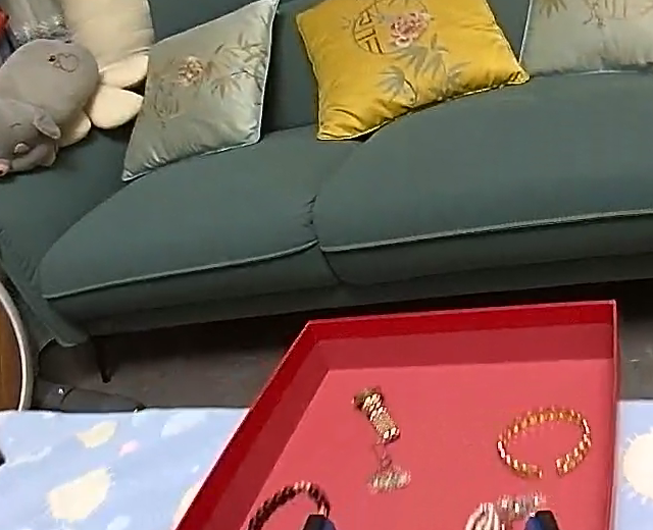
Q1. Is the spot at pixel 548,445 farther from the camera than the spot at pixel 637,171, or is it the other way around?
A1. spot at pixel 637,171

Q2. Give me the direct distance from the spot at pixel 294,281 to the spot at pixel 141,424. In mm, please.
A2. 542

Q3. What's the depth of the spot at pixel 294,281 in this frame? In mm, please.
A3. 1052

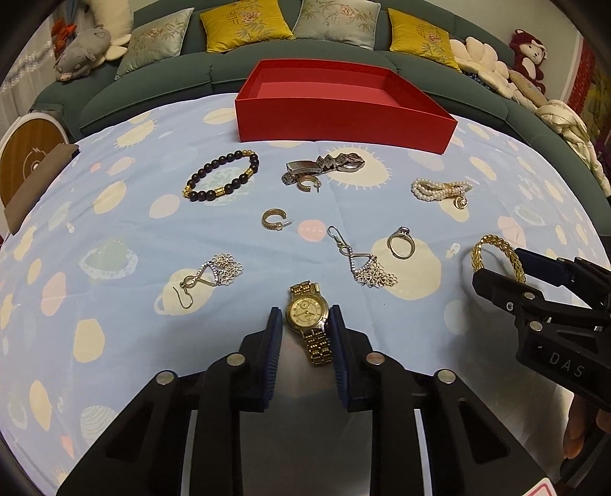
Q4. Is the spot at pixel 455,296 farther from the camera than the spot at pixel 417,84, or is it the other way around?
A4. spot at pixel 417,84

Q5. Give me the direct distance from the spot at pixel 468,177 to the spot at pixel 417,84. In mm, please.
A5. 780

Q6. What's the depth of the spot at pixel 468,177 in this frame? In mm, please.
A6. 217

